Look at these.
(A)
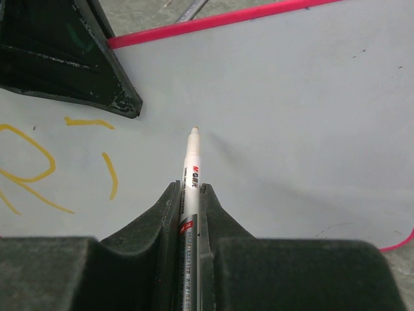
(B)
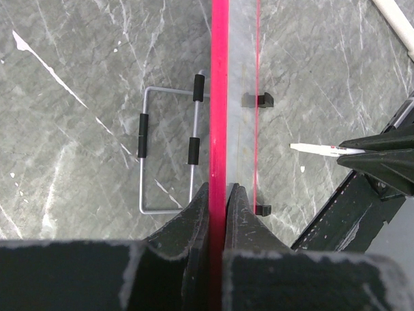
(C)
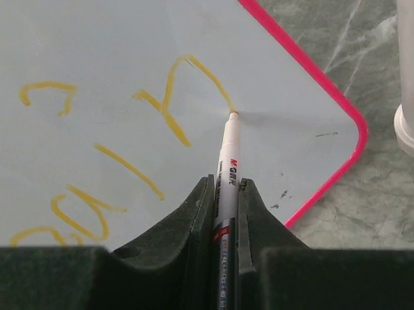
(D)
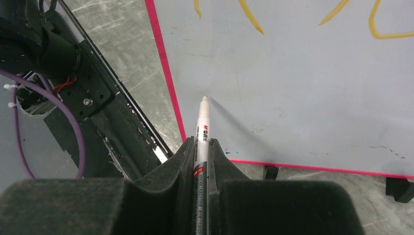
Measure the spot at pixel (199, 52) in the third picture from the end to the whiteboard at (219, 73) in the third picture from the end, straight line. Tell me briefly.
Around 12.3 in, point to point.
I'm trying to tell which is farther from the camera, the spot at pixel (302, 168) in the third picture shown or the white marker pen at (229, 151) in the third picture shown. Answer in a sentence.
The spot at pixel (302, 168) in the third picture shown is further.
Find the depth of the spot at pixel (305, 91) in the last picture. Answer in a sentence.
I'd say 6.8 in.
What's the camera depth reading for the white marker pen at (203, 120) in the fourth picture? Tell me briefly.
Roughly 6.3 in.
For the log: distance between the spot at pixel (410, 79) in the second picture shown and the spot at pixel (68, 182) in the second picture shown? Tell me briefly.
Around 23.9 in, point to point.
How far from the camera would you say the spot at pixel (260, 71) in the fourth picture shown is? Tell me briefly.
Looks like 6.5 in.
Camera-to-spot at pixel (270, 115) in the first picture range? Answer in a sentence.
The spot at pixel (270, 115) in the first picture sits about 8.1 in away.
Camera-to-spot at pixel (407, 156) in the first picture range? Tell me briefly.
10.0 in.
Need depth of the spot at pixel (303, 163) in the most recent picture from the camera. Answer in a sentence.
I'd say 10.0 in.
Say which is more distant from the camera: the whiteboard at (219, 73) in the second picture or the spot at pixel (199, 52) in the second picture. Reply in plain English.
The spot at pixel (199, 52) in the second picture, by depth.
